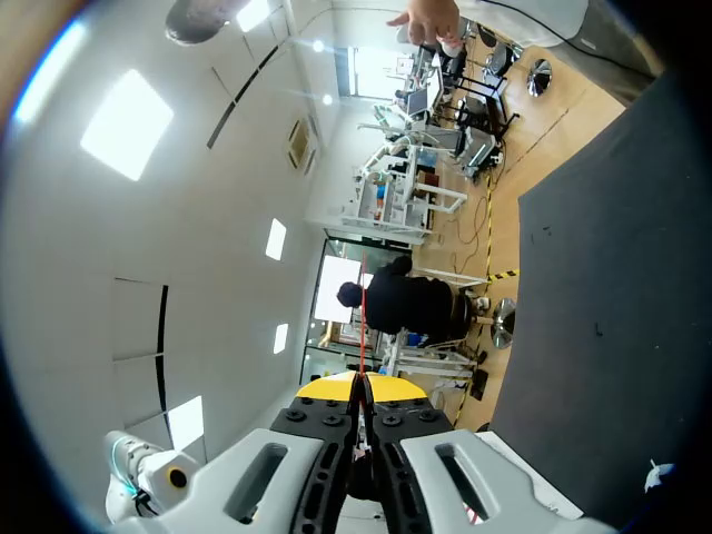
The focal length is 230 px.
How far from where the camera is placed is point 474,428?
1.384m

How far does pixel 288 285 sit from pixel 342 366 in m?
2.359

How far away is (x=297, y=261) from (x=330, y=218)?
3.581 feet

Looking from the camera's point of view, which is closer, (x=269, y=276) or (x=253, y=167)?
(x=253, y=167)

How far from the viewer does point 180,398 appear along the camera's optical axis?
156.5 centimetres

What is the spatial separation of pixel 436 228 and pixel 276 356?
382.5cm

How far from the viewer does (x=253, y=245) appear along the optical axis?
2848 millimetres

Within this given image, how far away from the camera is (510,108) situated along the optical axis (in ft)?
4.801

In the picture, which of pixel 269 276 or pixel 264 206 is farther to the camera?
pixel 269 276

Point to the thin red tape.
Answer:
[363, 322]

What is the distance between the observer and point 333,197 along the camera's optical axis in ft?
14.814

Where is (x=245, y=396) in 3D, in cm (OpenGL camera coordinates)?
(-186.9, -199.5, -304.1)

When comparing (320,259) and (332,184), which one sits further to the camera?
(320,259)

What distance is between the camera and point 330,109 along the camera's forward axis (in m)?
4.118

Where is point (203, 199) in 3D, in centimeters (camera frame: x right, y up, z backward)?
(-144.5, 65.9, -170.4)

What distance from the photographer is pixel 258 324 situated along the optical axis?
3.389m

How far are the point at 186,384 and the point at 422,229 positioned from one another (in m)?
4.246

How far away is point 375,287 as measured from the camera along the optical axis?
1.543m
